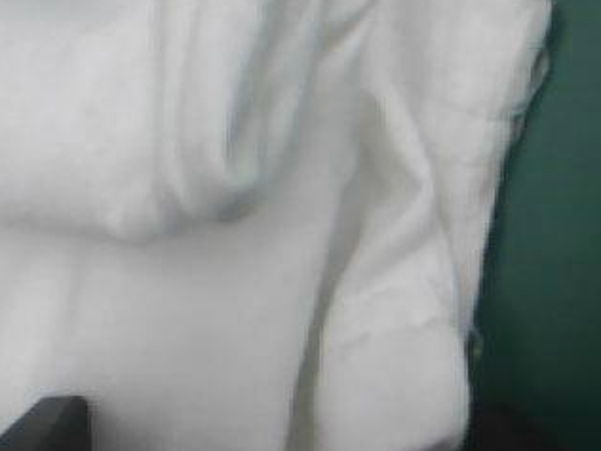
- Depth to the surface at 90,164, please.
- Its depth is about 11.7 cm.
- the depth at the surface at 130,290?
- 12.6 cm.
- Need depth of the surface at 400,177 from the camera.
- Its depth is about 12.1 cm.
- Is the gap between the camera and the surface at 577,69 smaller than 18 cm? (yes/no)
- yes
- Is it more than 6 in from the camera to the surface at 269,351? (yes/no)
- no
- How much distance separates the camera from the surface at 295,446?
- I'd say 12.1 cm.
